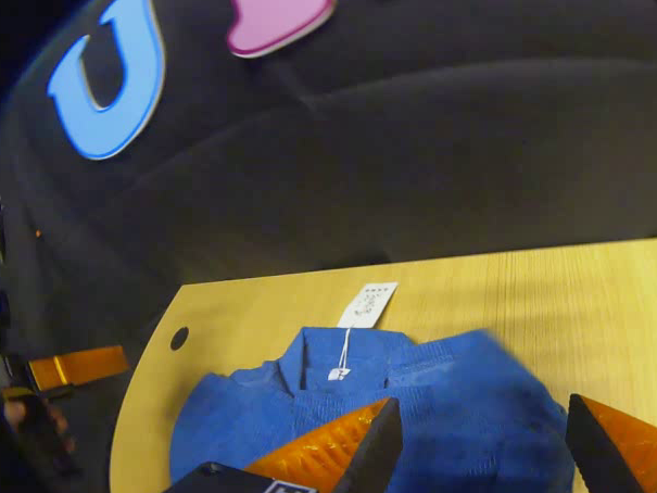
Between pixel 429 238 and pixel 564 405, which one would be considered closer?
pixel 564 405

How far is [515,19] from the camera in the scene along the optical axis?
17.3 cm

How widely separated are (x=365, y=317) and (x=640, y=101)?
0.358 metres

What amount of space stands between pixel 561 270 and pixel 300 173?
0.988ft

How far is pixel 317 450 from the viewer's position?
0.344 ft

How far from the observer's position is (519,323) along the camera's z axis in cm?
26.7

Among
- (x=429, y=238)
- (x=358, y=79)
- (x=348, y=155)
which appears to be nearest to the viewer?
(x=358, y=79)

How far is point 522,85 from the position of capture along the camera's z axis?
0.687 feet

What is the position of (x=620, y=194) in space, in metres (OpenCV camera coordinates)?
(0.260, -0.064, 0.233)

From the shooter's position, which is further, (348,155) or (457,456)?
(348,155)

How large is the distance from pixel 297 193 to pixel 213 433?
33.1 centimetres

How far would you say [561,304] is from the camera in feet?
0.837

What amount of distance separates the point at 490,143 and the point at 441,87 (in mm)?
71

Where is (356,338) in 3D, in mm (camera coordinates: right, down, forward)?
(25, 102, 333)

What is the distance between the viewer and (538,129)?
0.758 ft

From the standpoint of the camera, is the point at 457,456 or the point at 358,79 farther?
the point at 358,79

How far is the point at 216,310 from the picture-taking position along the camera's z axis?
0.580m

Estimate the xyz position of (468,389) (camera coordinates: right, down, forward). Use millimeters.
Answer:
(102, 128, 233)

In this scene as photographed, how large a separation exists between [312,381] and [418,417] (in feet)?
0.432

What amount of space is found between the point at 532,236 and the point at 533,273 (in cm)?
4.7

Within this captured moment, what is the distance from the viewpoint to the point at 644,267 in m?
0.228

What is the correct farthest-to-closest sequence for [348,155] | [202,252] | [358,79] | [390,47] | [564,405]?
1. [202,252]
2. [348,155]
3. [358,79]
4. [390,47]
5. [564,405]

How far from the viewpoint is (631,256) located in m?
0.246
